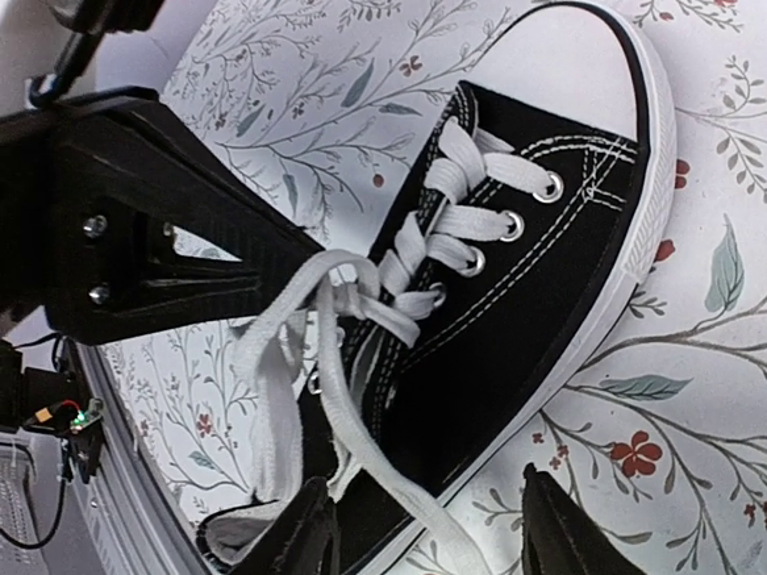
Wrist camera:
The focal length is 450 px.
1. How much more must the gripper move forward for its fingers to be level with the shoe seen at 513,251?
Measured along the approach axis, the fingertips are short of the shoe seen at 513,251 by 60 mm.
2. Sighting down the gripper, is the shoe seen at 513,251 within 30 mm of that line?
no
